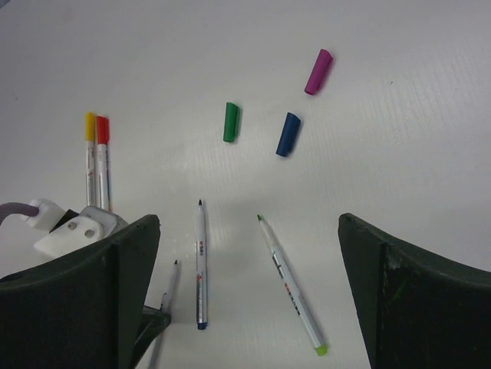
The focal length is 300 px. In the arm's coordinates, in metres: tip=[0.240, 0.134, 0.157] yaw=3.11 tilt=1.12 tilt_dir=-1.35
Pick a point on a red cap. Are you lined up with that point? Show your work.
Red cap: pixel (103, 122)
Going straight down, the gripper lands at: (321, 229)
Gap right in the picture ≈ -0.294 m
Gap up in the picture ≈ 0.150 m
Picture right, in the arm's axes = (cos(yaw), sin(yaw)) = (cos(3.11), sin(3.11)) = (-1.000, 0.032)
Picture up, in the arm's axes = (-sin(yaw), cos(yaw)) = (-0.032, -1.000)
Move = gap right × picture right + gap up × picture up = -0.294 × (-1.000, 0.032) + 0.150 × (-0.032, -1.000) = (0.289, -0.159) m
New position = tip + move = (0.240, 0.134) + (0.289, -0.159) = (0.529, -0.025) m
Length of the move = √(0.289² + (-0.159)²) = 0.330 m
Lined up (within 0.02 m)? 0.330 ≥ 0.02, so no
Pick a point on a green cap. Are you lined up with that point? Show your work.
Green cap: pixel (231, 130)
Going straight down, the gripper lands at: (321, 229)
Gap right in the picture ≈ -0.088 m
Gap up in the picture ≈ 0.104 m
Picture right, in the arm's axes = (cos(yaw), sin(yaw)) = (cos(3.11), sin(3.11)) = (-1.000, 0.032)
Picture up, in the arm's axes = (-sin(yaw), cos(yaw)) = (-0.032, -1.000)
Move = gap right × picture right + gap up × picture up = -0.088 × (-1.000, 0.032) + 0.104 × (-0.032, -1.000) = (0.085, -0.107) m
New position = tip + move = (0.240, 0.134) + (0.085, -0.107) = (0.325, 0.027) m
Length of the move = √(0.085² + (-0.107)²) = 0.137 m
Lined up (within 0.02 m)? 0.137 ≥ 0.02, so no
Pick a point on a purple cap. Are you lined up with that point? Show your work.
Purple cap: pixel (324, 59)
Going straight down, the gripper lands at: (321, 229)
Gap right in the picture ≈ 0.013 m
Gap up in the picture ≈ 0.155 m
Picture right, in the arm's axes = (cos(yaw), sin(yaw)) = (cos(3.11), sin(3.11)) = (-1.000, 0.032)
Picture up, in the arm's axes = (-sin(yaw), cos(yaw)) = (-0.032, -1.000)
Move = gap right × picture right + gap up × picture up = 0.013 × (-1.000, 0.032) + 0.155 × (-0.032, -1.000) = (-0.018, -0.155) m
New position = tip + move = (0.240, 0.134) + (-0.018, -0.155) = (0.222, -0.021) m
Length of the move = √((-0.018)² + (-0.155)²) = 0.156 m
Lined up (within 0.02 m)? 0.156 ≥ 0.02, so no
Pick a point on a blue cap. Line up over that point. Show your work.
Blue cap: pixel (292, 122)
Going straight down, the gripper lands at: (321, 229)
Gap right in the picture ≈ -0.021 m
Gap up in the picture ≈ 0.100 m
Picture right, in the arm's axes = (cos(yaw), sin(yaw)) = (cos(3.11), sin(3.11)) = (-1.000, 0.032)
Picture up, in the arm's axes = (-sin(yaw), cos(yaw)) = (-0.032, -1.000)
Move = gap right × picture right + gap up × picture up = -0.021 × (-1.000, 0.032) + 0.100 × (-0.032, -1.000) = (0.018, -0.101) m
New position = tip + move = (0.240, 0.134) + (0.018, -0.101) = (0.258, 0.033) m
Length of the move = √(0.018² + (-0.101)²) = 0.103 m
Lined up to begin with (within 0.02 m)? 0.103 ≥ 0.02, so no
